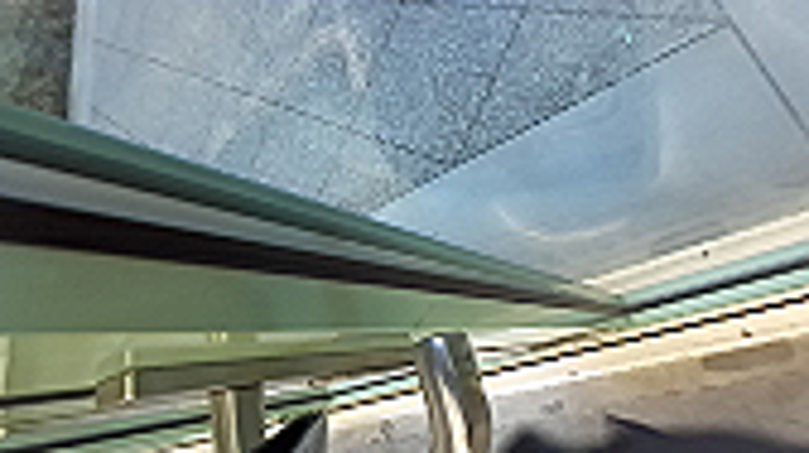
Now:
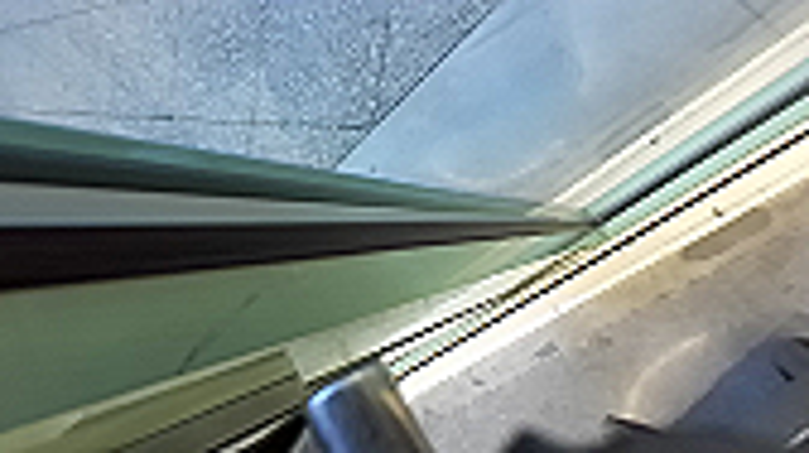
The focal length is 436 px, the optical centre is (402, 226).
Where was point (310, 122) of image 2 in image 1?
[399, 145]
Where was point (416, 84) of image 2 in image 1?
[504, 139]
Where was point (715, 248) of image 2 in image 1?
[734, 364]
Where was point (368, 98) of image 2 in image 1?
[456, 140]
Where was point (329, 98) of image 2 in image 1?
[422, 129]
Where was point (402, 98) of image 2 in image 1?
[488, 148]
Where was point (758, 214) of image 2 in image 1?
[782, 346]
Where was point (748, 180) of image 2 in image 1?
[783, 313]
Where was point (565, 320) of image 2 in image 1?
[579, 386]
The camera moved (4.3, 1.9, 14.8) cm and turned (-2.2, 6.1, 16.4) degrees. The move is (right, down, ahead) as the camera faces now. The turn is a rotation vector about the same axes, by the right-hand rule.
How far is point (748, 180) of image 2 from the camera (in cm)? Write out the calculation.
Same point in image 1: (783, 313)
Lens distortion: small
Without the rotation = (783, 313) rotated by (2.2, -6.1, -16.4) degrees = (713, 194)
Disparity in x = 713 - 748 = -35 px
Pixels from centre = 713 - 402 = 311 px
Depth = (focal length * move right - pixels from centre * move ahead) / disparity = (436 * 4.3 - 311 * 14.8) / (-35) = (1874.8 - 4602.8) / (-35) = -2728 / (-35) = 77.9 cm
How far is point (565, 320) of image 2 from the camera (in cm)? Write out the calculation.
Same point in image 1: (579, 386)
Lens distortion: small
Without the rotation = (579, 386) rotated by (2.2, -6.1, -16.4) degrees = (559, 315)
Disparity in x = 559 - 565 = -6 px, too small to triangulate
Depth by eye ~ 93.8 cm
